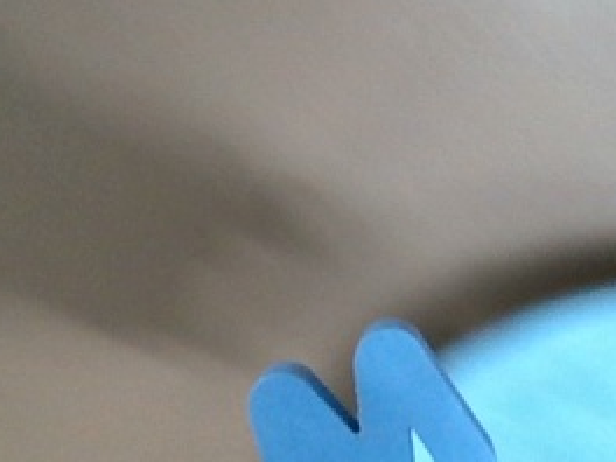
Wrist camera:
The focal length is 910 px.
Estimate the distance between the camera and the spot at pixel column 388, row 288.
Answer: about 0.224 metres
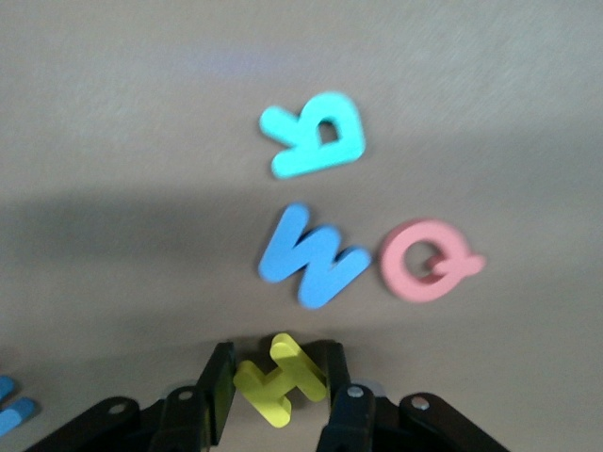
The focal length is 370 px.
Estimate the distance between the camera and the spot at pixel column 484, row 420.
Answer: about 0.165 metres
